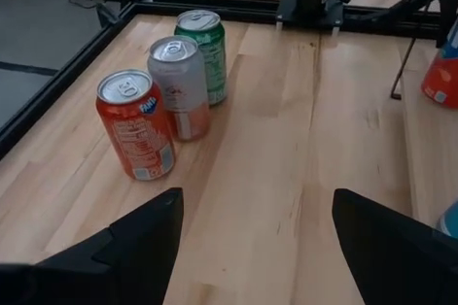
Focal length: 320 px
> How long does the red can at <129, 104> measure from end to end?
12.3 cm, roughly.
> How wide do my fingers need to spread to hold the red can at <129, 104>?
Just about 6.0 cm.
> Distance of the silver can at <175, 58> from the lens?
Maybe 33.8 cm.
